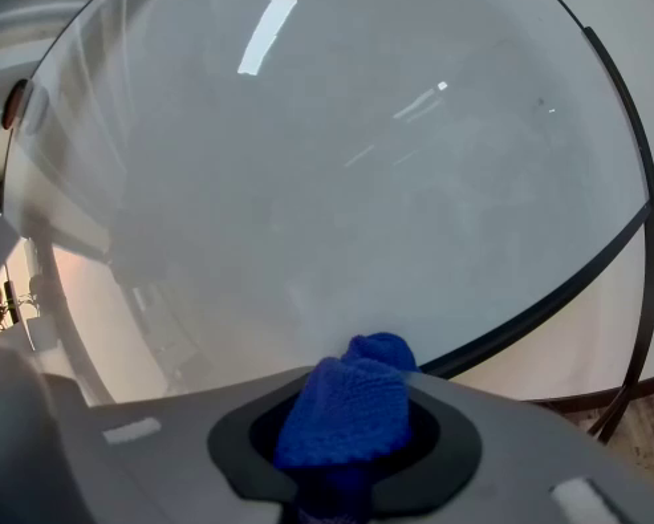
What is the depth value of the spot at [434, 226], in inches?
4.6 inches.
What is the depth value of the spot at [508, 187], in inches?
4.2 inches.
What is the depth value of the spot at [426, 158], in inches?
4.4 inches.
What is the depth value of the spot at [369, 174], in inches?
4.5 inches.
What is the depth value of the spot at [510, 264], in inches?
4.5 inches.
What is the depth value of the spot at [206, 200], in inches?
4.8 inches.
